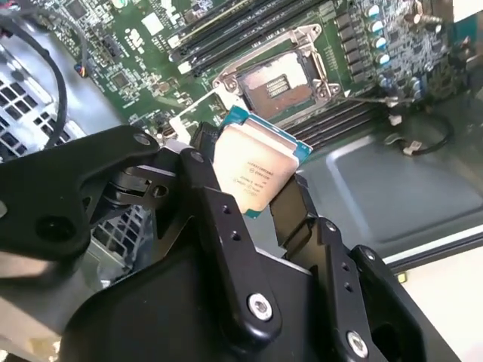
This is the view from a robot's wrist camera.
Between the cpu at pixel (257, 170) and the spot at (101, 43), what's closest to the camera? The cpu at pixel (257, 170) is nearer.
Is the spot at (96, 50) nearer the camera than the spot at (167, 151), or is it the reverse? The spot at (167, 151) is nearer.
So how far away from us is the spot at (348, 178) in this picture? Close to 28.2 cm.
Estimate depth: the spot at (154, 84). Approximately 26.8 cm.
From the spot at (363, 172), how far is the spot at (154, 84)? Best guess: 20.8 cm.
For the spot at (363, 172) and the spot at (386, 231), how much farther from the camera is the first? Looks like 5.8 cm.
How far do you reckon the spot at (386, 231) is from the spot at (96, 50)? Just about 27.6 cm.
